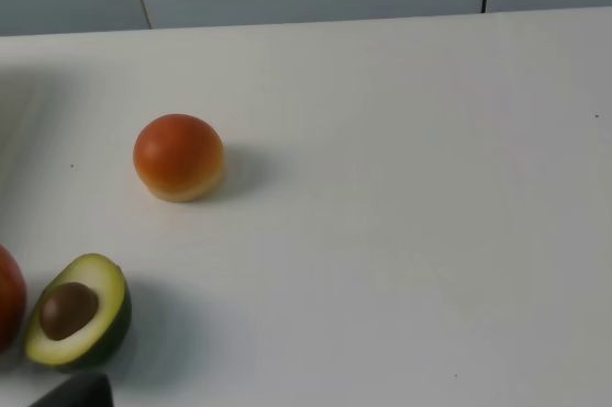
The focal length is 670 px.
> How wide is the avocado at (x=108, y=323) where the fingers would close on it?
2.2 in
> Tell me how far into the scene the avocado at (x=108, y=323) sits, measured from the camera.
15.2 in
